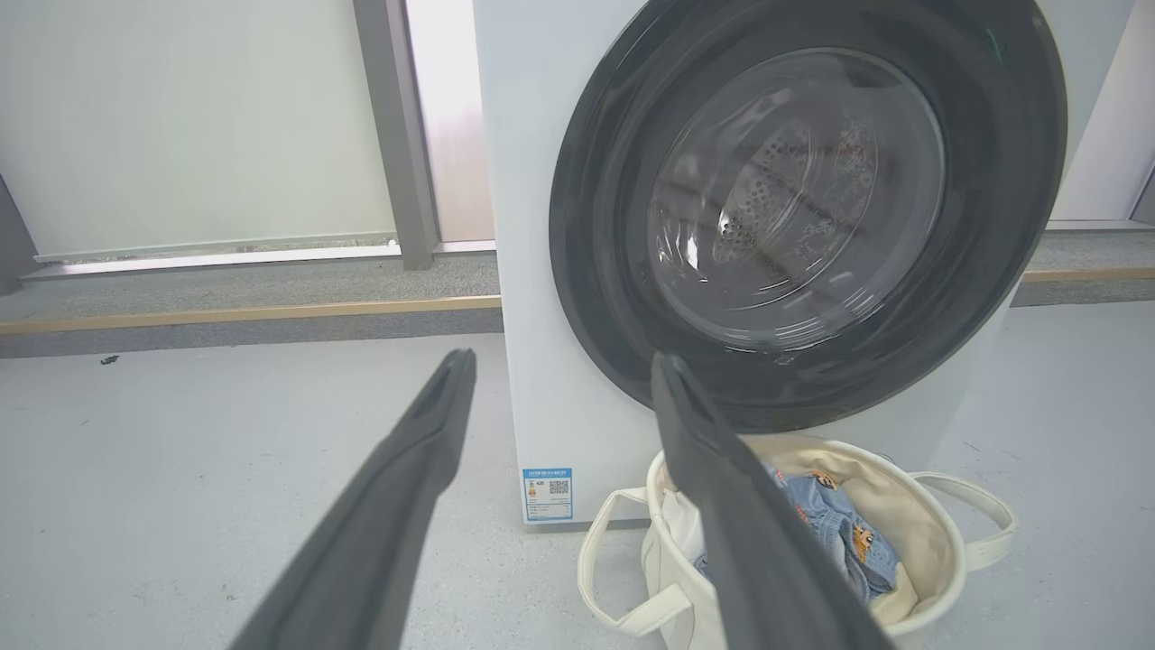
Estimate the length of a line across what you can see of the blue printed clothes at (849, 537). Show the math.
True size ≈ 14.4 cm
Edges: (803, 475), (890, 591)
Size in pixels = √((890 − 803)² + (591 − 475)²) = 145 px
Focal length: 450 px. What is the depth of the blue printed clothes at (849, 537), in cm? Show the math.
Distance from the camera = focal length × true size / size in pixels = 450 × 14.4 / 145 = 44.7 cm
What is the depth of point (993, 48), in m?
0.360
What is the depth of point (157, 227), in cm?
133.9
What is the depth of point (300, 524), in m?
0.707
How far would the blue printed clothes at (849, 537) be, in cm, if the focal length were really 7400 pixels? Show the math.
Distance from the camera = focal length × true size / size in pixels = 7400 × 14.4 / 145 = 734.9 cm
